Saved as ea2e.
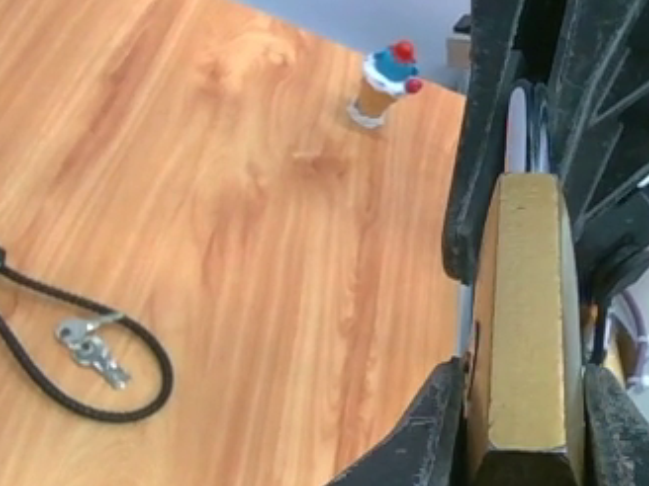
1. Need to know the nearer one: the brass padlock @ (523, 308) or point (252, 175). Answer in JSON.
{"answer": "brass padlock @ (523, 308)"}
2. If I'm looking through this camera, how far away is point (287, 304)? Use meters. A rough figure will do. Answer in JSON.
{"answer_m": 0.54}
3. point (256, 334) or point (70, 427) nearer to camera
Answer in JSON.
{"answer": "point (70, 427)"}
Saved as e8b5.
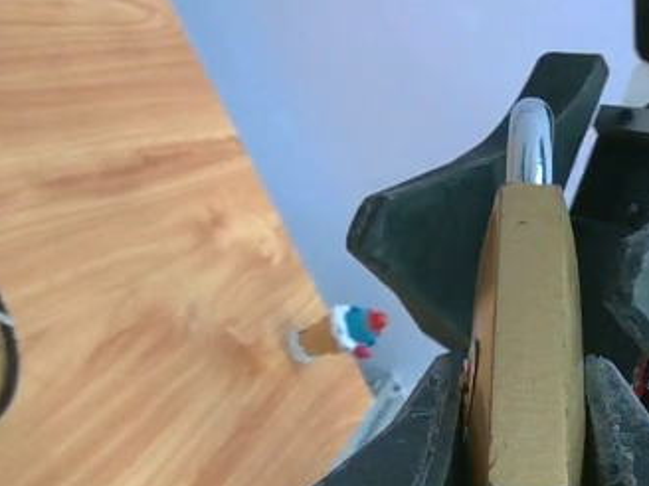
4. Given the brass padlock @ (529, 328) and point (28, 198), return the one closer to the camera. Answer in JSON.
{"answer": "brass padlock @ (529, 328)"}
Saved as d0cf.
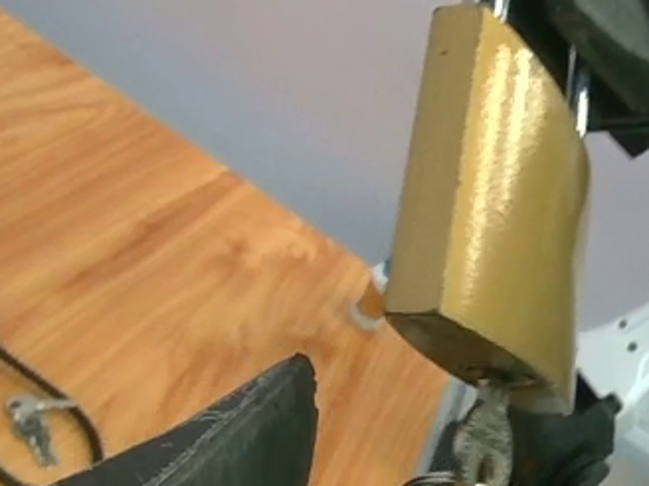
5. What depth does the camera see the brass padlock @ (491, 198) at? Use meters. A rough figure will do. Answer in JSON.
{"answer_m": 0.12}
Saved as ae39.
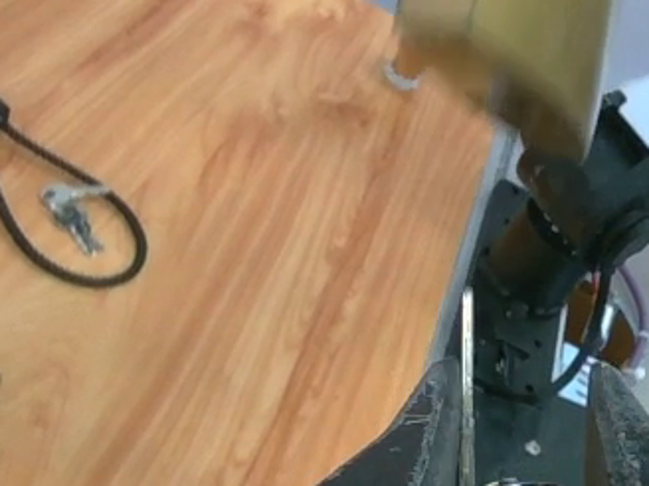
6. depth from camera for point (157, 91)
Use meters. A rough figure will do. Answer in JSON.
{"answer_m": 0.58}
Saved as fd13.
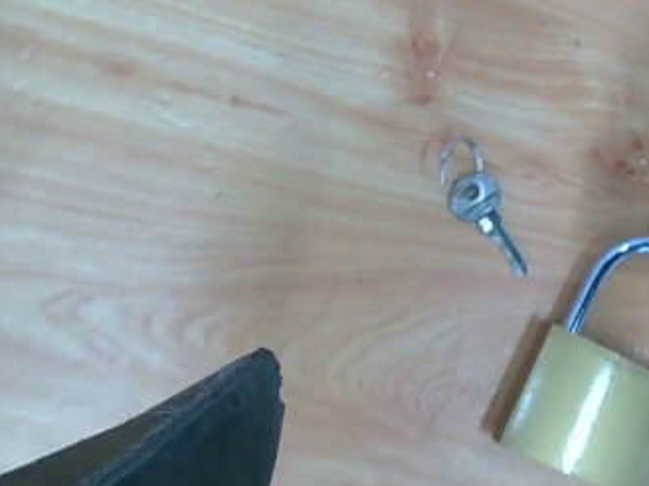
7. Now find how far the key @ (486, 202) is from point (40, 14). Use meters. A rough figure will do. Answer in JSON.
{"answer_m": 0.16}
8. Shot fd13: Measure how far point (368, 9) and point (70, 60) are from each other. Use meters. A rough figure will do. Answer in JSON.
{"answer_m": 0.10}
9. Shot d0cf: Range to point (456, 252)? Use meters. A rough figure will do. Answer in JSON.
{"answer_m": 0.12}
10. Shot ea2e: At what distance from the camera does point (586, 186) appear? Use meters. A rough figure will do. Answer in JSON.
{"answer_m": 0.19}
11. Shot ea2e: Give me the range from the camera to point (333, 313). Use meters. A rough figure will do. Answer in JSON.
{"answer_m": 0.55}
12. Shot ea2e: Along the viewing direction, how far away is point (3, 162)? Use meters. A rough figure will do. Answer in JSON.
{"answer_m": 0.55}
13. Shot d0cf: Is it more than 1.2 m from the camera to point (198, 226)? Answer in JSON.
{"answer": false}
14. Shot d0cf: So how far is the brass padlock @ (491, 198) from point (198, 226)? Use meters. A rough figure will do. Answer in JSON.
{"answer_m": 0.61}
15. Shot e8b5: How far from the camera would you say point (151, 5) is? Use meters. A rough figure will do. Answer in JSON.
{"answer_m": 0.72}
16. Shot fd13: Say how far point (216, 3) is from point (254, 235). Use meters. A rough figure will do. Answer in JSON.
{"answer_m": 0.08}
